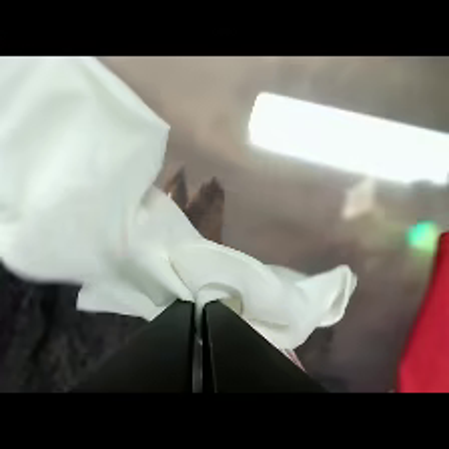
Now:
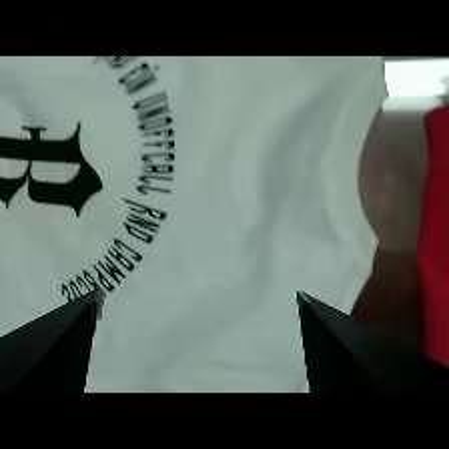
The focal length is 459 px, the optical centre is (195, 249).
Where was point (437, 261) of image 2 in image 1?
[428, 371]
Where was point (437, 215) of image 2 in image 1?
[435, 331]
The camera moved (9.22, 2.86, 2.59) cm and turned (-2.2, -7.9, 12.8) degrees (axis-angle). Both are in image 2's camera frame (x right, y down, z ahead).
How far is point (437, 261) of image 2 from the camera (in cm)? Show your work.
Same point in image 1: (428, 371)
Lens distortion: small
Without the rotation = (428, 371) rotated by (2.2, 7.9, -12.8) degrees = (533, 296)
Disparity in x = 533 − 437 = 96 px
Pixels from centre = 533 − 195 = 338 px
Depth = (focal length × move right − pixels from centre × move ahead) / disparity = (459 × 9.22 − 338 × 2.59) / 96 = (4231.98 − 875.42) / 96 = 3356.56 / 96 = 35.0 cm
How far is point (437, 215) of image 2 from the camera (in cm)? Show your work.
Same point in image 1: (435, 331)
Lens distortion: small
Without the rotation = (435, 331) rotated by (2.2, 7.9, -12.8) degrees = (533, 252)
Disparity in x = 533 − 437 = 96 px
Pixels from centre = 533 − 195 = 338 px
Depth = (focal length × move right − pixels from centre × move ahead) / disparity = (459 × 9.22 − 338 × 2.59) / 96 = (4231.98 − 875.42) / 96 = 3356.56 / 96 = 35.0 cm
